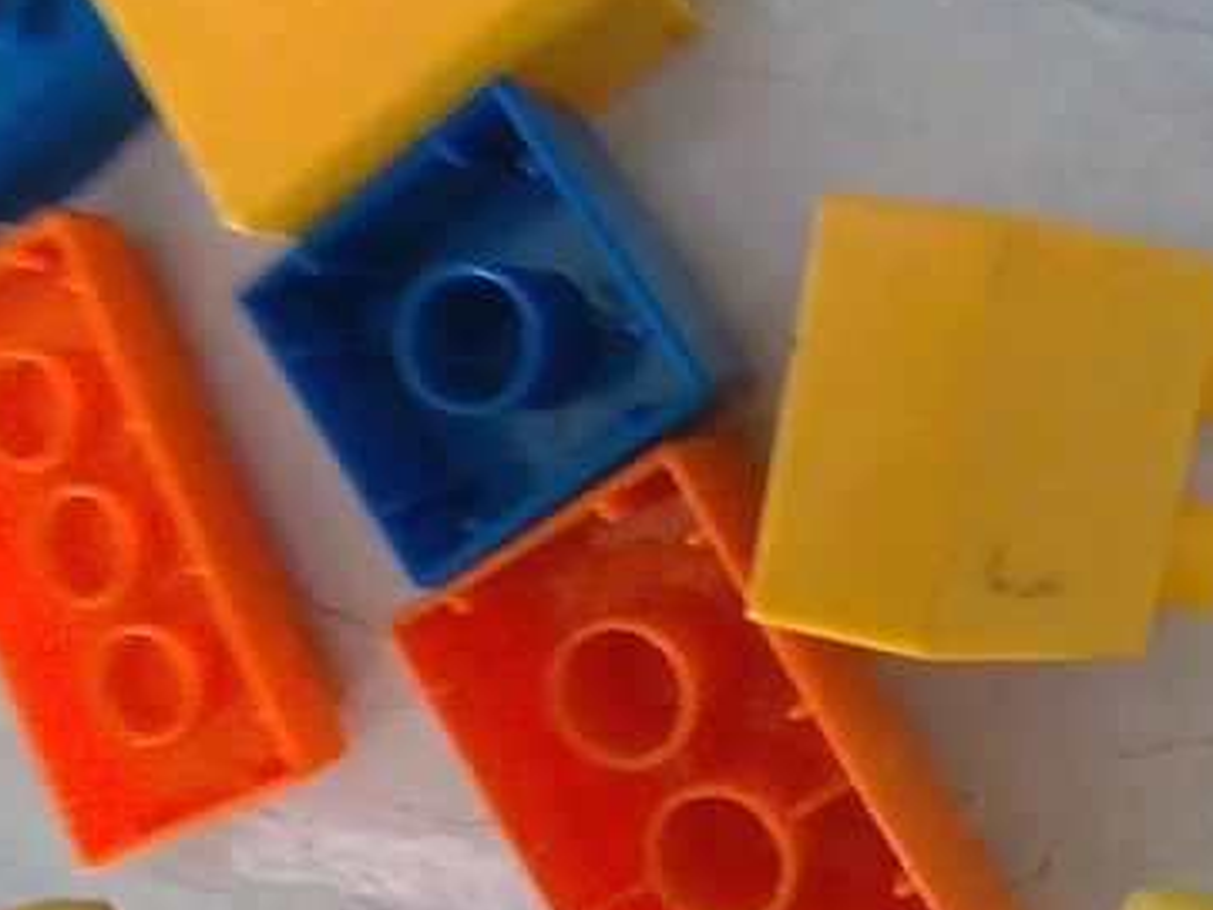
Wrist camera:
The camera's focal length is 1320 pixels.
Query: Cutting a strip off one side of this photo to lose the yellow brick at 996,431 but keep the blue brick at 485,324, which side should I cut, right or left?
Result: right
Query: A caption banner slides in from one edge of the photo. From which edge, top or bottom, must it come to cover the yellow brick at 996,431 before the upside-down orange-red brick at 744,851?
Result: top
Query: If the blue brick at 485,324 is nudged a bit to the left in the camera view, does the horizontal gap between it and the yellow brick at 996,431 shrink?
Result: no
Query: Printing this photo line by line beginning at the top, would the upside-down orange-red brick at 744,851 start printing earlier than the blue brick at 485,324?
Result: no
